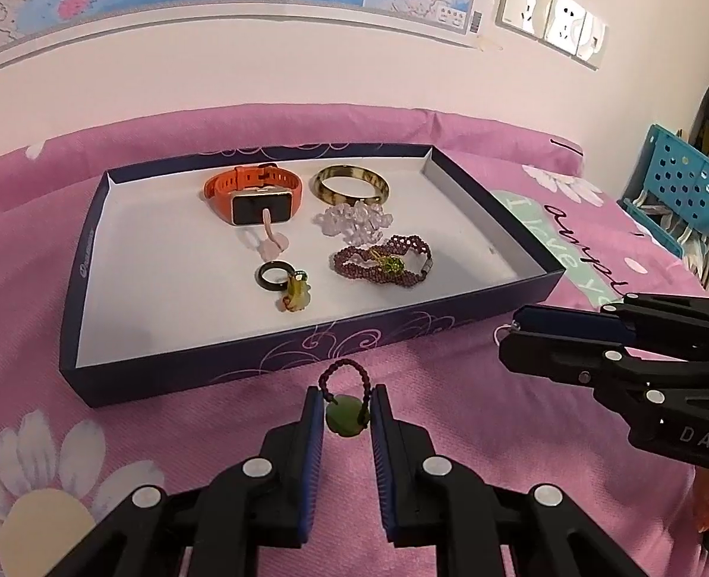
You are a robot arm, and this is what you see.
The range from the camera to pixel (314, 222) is 258 millimeters.
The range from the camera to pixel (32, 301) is 161 millimeters.
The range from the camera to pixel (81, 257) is 162 millimeters.
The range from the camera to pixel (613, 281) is 287 millimeters.
